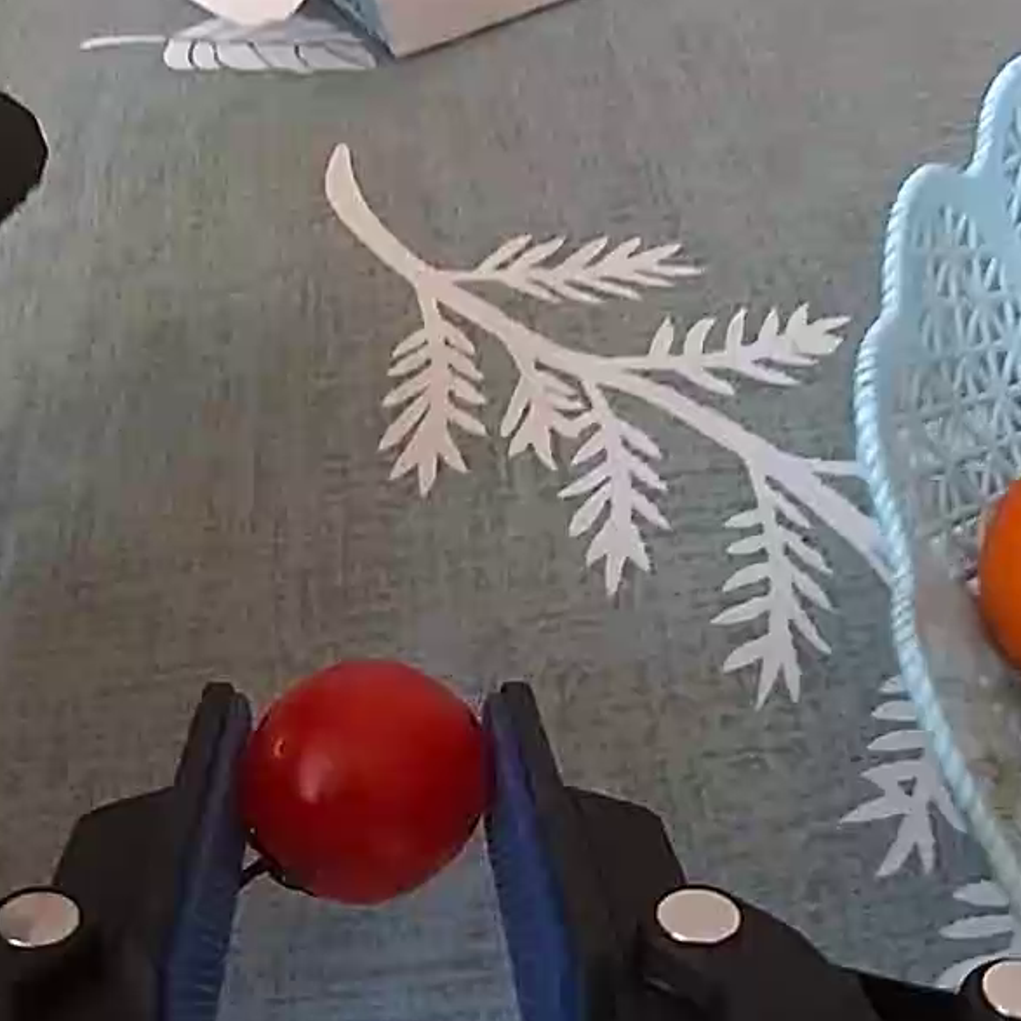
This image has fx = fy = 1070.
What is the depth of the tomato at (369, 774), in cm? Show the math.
Real size ≈ 2.8 cm
Endpoints: (277, 866), (451, 693)
Apparent size = √((451 − 277)² + (866 − 693)²) = 245 px
Depth = focal length × real size / apparent size = 1070 × 2.8 / 245 = 12.2 cm
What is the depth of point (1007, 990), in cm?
6.4
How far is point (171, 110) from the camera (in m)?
0.292
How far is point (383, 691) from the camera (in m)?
0.118
